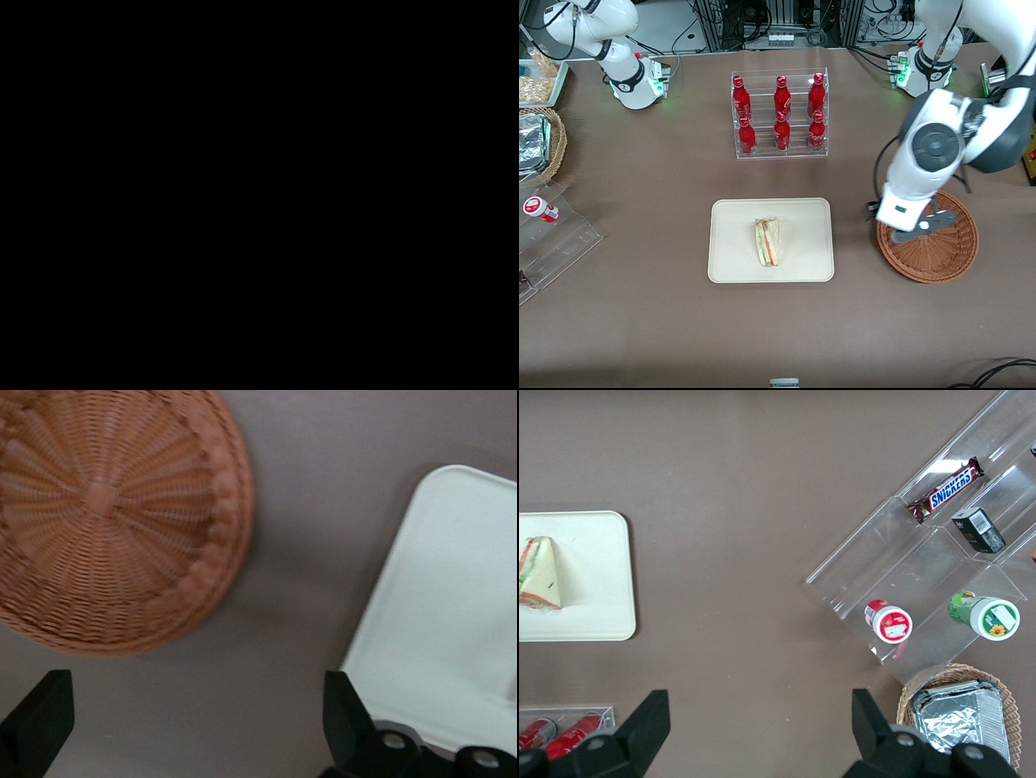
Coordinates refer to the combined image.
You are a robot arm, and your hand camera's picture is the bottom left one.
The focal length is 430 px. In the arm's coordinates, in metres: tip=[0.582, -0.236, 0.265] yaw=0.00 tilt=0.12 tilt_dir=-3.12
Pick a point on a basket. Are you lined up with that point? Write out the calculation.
Basket: pixel (93, 490)
Going straight down, the gripper lands at: (250, 548)
Offset right in the image ≈ -0.152 m
Offset up in the image ≈ 0.057 m
Image right, in the arm's axes = (cos(yaw), sin(yaw)) = (cos(0.00), sin(0.00)) = (1.000, 0.000)
Image up, in the arm's axes = (-sin(yaw), cos(yaw)) = (0.000, 1.000)
Move = offset right × image right + offset up × image up = -0.152 × (1.000, 0.000) + 0.057 × (0.000, 1.000) = (-0.152, 0.057) m
Target = tip + move = (0.582, -0.236) + (-0.152, 0.057) = (0.430, -0.179) m
Length of the move = √((-0.152)² + 0.057²) = 0.162 m
Lined up (within 0.02 m)? 0.162 ≥ 0.02, so no
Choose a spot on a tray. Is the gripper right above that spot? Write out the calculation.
Tray: pixel (450, 589)
Going straight down, the gripper lands at: (250, 548)
Offset right in the image ≈ 0.191 m
Offset up in the image ≈ -0.038 m
Image right, in the arm's axes = (cos(yaw), sin(yaw)) = (cos(0.00), sin(0.00)) = (1.000, 0.000)
Image up, in the arm's axes = (-sin(yaw), cos(yaw)) = (0.000, 1.000)
Move = offset right × image right + offset up × image up = 0.191 × (1.000, 0.000) + (-0.038) × (0.000, 1.000) = (0.191, -0.038) m
Target = tip + move = (0.582, -0.236) + (0.191, -0.038) = (0.773, -0.274) m
Length of the move = √(0.191² + (-0.038)²) = 0.195 m
Lined up (within 0.02 m)? 0.195 ≥ 0.02, so no
